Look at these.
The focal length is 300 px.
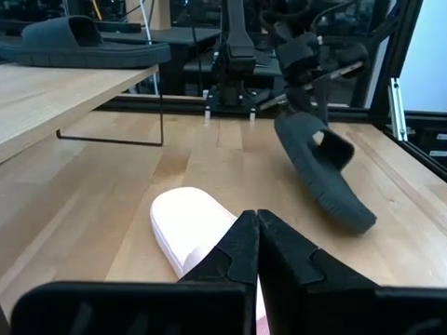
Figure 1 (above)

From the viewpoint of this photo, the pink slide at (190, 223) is 0.316 metres away.
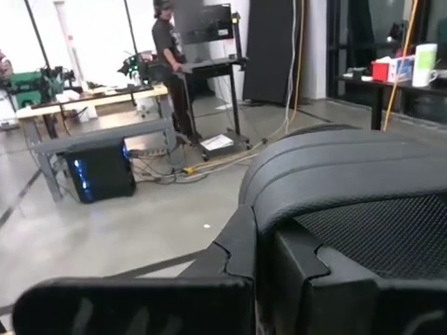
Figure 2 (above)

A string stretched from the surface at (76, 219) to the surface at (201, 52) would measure 1.985 metres.
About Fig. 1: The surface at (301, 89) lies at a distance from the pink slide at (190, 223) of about 0.283 metres.
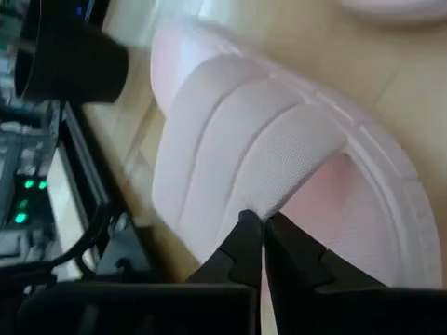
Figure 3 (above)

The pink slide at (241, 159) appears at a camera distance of 0.119 metres.
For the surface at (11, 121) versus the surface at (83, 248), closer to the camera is the surface at (83, 248).
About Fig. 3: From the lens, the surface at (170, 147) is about 0.157 metres away.
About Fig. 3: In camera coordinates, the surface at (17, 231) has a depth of 2.809 metres.
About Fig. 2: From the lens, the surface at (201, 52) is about 3.106 metres away.
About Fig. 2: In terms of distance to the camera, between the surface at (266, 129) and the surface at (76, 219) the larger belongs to the surface at (266, 129).
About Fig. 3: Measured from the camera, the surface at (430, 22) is 0.128 metres away.
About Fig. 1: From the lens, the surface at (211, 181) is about 0.456 metres away.
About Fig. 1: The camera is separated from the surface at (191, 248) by 0.284 metres.
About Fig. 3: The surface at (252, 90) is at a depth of 0.132 metres.
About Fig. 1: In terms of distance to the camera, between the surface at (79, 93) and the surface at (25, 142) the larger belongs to the surface at (79, 93).
